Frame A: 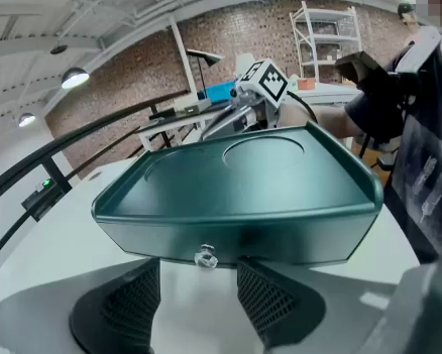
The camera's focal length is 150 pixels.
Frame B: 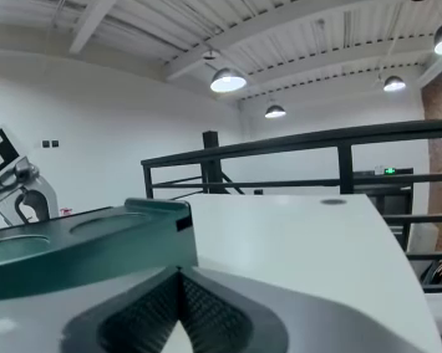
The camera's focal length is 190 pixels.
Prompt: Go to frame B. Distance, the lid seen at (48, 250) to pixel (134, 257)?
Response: 3.1 inches

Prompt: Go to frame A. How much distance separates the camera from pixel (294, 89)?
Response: 42.6 inches

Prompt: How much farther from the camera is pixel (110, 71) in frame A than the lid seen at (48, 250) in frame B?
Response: 97.3 inches

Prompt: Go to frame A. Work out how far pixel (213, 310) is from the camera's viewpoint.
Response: 3.8 inches

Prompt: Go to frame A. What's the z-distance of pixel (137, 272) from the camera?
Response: 2.3 inches

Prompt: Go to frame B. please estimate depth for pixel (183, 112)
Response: 135.6 inches

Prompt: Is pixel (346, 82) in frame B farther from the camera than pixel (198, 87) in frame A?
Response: yes

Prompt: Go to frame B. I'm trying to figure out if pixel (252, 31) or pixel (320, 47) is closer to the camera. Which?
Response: pixel (252, 31)

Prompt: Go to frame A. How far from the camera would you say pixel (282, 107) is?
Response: 12.2 inches

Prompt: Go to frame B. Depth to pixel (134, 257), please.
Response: 6.1 inches

